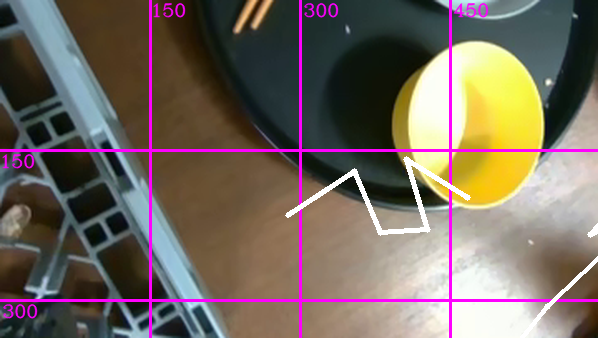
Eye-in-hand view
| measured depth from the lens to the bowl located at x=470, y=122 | 43.1 centimeters. |
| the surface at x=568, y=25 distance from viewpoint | 46.1 centimeters. |
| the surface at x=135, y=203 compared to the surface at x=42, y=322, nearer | The surface at x=42, y=322. |
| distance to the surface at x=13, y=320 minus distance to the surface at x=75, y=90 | -16.1 centimeters. |
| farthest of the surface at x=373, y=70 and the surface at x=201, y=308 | The surface at x=373, y=70. |
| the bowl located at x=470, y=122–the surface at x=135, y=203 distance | 28.1 centimeters. |
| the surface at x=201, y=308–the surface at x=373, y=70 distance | 21.7 centimeters. |
